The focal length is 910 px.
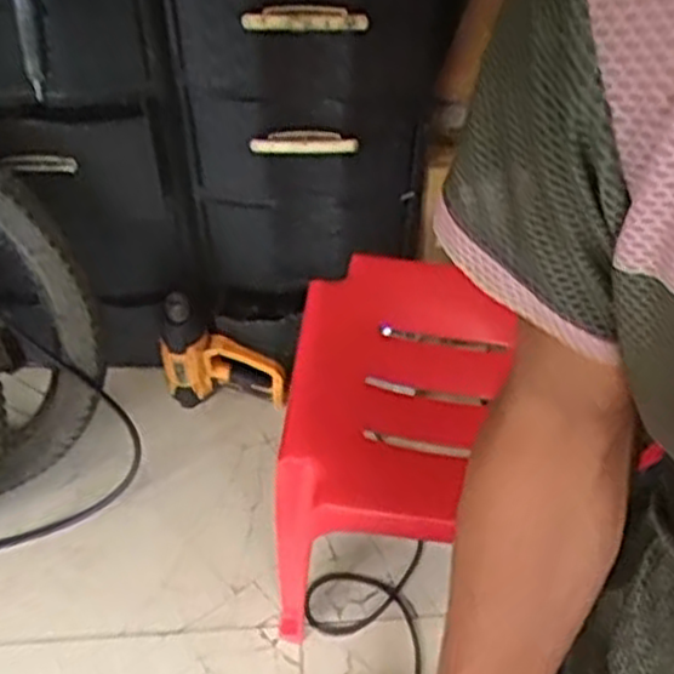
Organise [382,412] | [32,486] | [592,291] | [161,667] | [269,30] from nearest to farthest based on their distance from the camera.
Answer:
[592,291] → [269,30] → [382,412] → [161,667] → [32,486]

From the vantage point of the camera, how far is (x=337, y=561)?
1.402 meters

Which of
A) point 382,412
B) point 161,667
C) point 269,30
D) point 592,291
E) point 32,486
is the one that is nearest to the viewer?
point 592,291

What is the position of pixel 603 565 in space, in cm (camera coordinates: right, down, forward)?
(13.9, 11.9, 47.1)

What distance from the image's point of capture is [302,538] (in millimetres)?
1048

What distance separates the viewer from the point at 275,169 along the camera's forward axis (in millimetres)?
1200

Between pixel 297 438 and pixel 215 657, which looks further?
pixel 215 657

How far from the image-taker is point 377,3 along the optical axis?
1014 millimetres

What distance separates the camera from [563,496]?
1.501ft

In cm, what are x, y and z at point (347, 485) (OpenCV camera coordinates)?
(1.2, 16.8, 102.9)

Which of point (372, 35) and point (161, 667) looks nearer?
point (372, 35)

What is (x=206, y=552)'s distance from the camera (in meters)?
1.414

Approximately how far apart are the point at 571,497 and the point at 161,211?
0.912 m

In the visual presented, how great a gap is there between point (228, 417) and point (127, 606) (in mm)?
344

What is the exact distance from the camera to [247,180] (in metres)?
1.221

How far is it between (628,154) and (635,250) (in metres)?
0.032

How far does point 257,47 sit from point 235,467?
2.376 feet

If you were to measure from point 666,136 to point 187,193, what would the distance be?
1.061 meters

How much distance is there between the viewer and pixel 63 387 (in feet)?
4.293

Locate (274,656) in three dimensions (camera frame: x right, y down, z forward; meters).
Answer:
(-0.089, 0.459, 1.317)

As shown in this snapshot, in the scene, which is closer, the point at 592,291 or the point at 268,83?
the point at 592,291

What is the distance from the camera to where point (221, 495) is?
1466 millimetres

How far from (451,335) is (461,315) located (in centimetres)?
3.2
